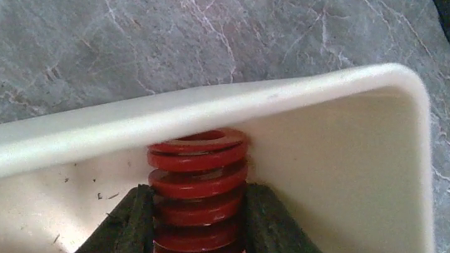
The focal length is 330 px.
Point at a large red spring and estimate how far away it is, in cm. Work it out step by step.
Location: (199, 178)
Opposite edges: (155, 214), (240, 213)
Span in the image = √((240 - 155)² + (214 - 213)²) = 85 px
True span ≈ 2.3 cm
Depth = focal length · true span / span in the image = 330 · 2.3 / 85 = 8.9 cm
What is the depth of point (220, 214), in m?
0.083
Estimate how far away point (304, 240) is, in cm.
6.5
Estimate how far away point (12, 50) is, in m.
0.095
